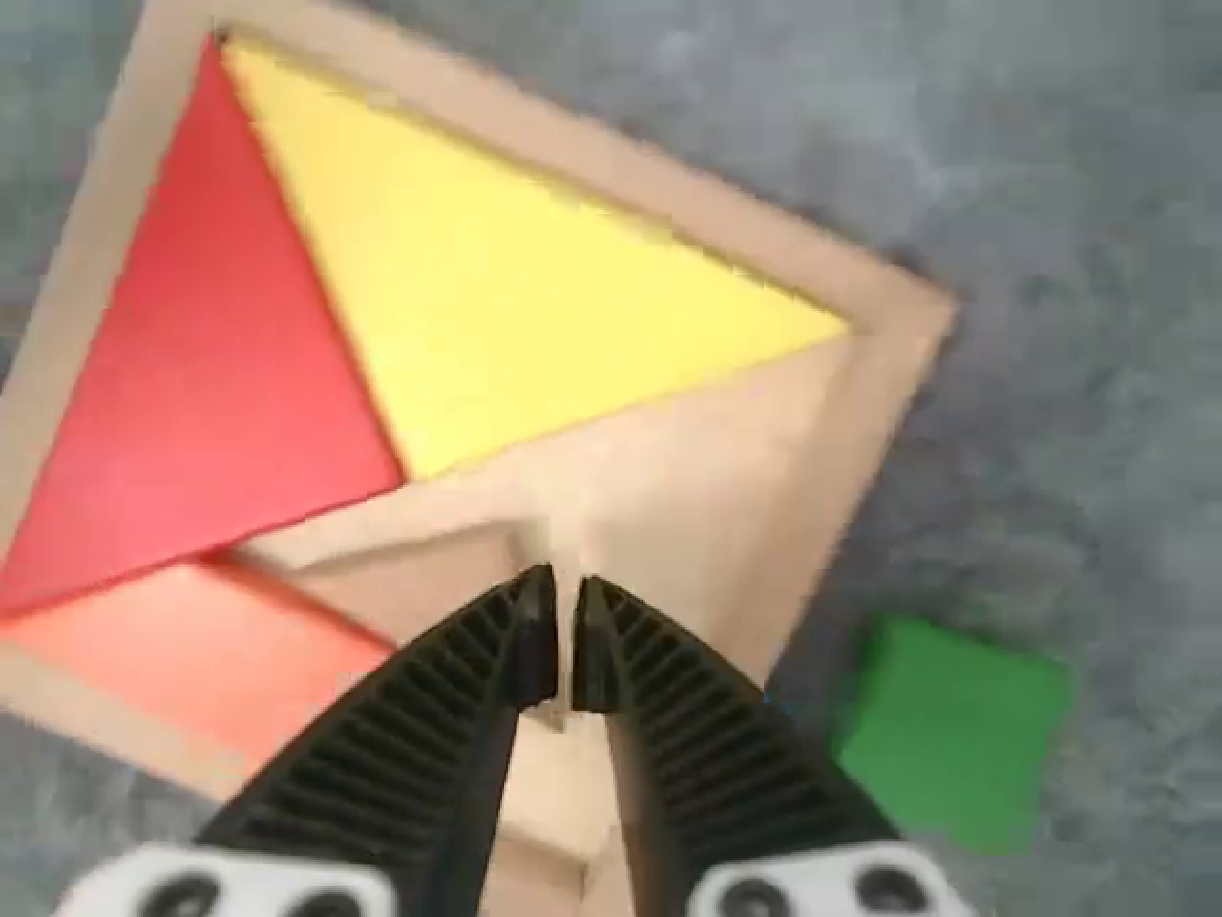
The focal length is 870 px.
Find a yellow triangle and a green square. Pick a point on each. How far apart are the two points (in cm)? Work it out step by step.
Yellow triangle: at (518, 316), depth ~ 13.2 cm
Green square: at (949, 732), depth ~ 14.3 cm
Gap in the image plane ~ 9.7 cm
Depth gap = 14.3 - 13.2 = 1.1 cm
Total distance = sqrt(gap in the image plane**2 + depth gap**2) = sqrt(9.7**2 + 1.1**2) = 9.8 cm
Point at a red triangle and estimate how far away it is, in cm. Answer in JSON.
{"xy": [212, 363], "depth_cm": 13.1}
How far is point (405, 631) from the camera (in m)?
0.139
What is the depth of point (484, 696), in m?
0.100
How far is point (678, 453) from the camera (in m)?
0.140
